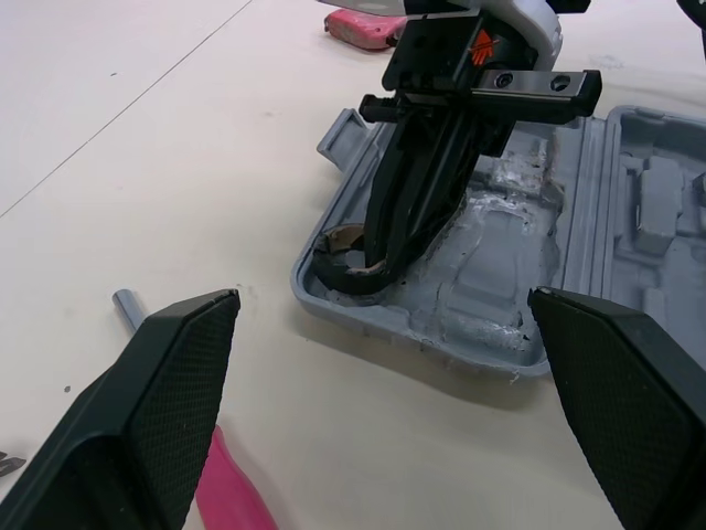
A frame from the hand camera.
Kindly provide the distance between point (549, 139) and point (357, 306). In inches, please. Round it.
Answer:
The Euclidean distance from point (549, 139) to point (357, 306) measures 7 inches.
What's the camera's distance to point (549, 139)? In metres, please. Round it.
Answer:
Measured from the camera, point (549, 139) is 0.27 metres away.
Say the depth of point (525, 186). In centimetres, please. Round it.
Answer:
Point (525, 186) has a depth from the camera of 24 centimetres.
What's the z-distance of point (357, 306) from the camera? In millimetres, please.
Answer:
The camera sees point (357, 306) at a depth of 192 millimetres.
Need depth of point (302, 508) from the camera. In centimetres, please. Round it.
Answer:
Point (302, 508) sits 16 centimetres from the camera.
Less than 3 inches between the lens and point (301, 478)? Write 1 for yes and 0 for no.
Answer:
0
